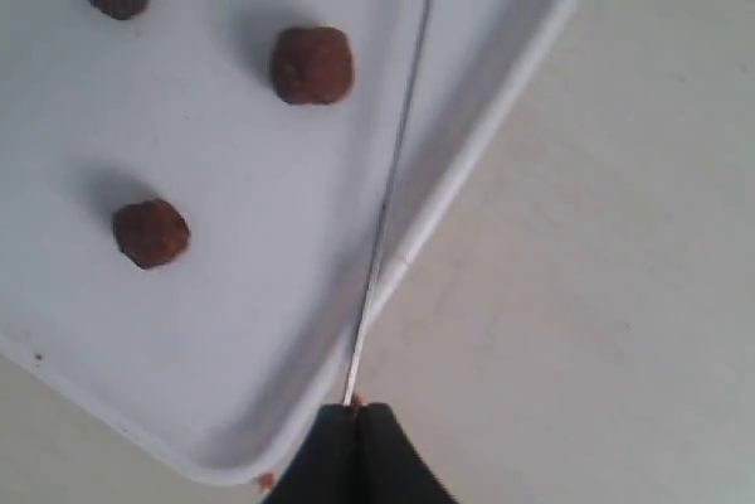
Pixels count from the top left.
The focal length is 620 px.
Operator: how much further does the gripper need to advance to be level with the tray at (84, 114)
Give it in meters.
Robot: about 0.137m
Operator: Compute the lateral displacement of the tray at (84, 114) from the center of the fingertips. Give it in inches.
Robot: 3.9in to the left
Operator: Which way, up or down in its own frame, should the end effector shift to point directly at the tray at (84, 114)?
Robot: up
